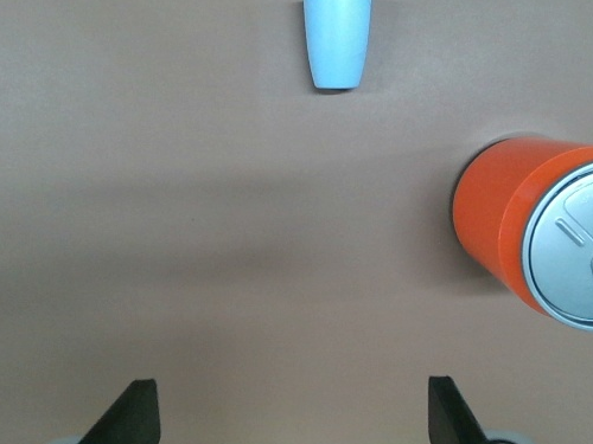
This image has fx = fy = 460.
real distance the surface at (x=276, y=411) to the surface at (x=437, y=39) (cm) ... 56.1
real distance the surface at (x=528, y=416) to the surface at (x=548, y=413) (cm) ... 3.0
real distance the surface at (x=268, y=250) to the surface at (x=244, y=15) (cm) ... 30.1
